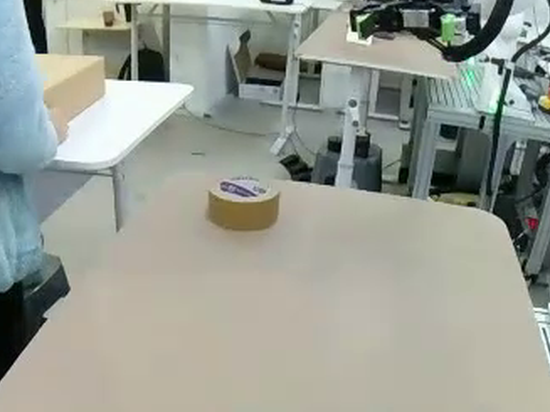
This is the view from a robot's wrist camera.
Prompt: Teleop here, how wide is the tape roll so I can set the jaws, in cm? Leave out the unit.
Response: 10.5

Prompt: between the cardboard box and the tape roll which is further from camera
Response: cardboard box

Prompt: From where this photo was taken, how far away is the tan table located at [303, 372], in cm? Leave out the unit.
Response: 64.6

